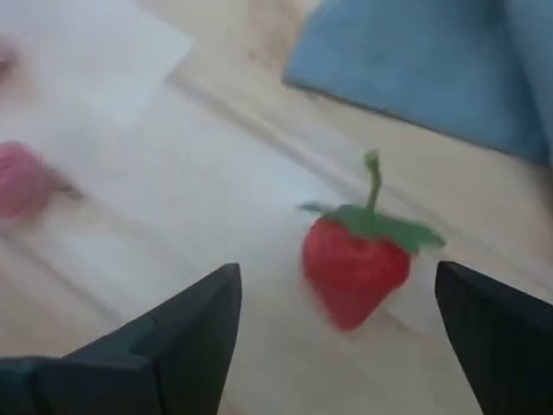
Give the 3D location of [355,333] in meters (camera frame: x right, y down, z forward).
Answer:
(0.025, 0.040, 0.119)

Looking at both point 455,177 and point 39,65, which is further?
point 39,65

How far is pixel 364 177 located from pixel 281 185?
2.9cm

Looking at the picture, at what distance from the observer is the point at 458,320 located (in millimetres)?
89

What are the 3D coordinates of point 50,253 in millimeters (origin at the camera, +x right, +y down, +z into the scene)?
(-77, 16, 136)

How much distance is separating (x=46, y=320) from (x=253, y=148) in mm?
90

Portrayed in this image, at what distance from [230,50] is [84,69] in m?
0.056

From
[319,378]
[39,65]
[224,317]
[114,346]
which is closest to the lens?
[114,346]

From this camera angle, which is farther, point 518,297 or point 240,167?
point 240,167

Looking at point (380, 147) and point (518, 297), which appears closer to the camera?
point (518, 297)

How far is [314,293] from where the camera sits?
0.123 metres

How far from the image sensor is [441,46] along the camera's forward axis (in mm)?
129

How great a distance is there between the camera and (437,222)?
4.87 inches

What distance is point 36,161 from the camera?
0.441 ft

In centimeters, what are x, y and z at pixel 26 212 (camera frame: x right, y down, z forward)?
(-8.4, 0.2, 13.4)

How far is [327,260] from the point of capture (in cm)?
11.5

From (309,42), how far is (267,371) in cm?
11.6

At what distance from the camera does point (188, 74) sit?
0.146m

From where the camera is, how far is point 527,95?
12.2cm

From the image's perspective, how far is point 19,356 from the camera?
0.129 metres

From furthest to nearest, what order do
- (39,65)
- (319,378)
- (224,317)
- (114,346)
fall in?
(39,65), (319,378), (224,317), (114,346)

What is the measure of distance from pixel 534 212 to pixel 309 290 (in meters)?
0.080

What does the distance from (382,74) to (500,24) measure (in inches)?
1.63
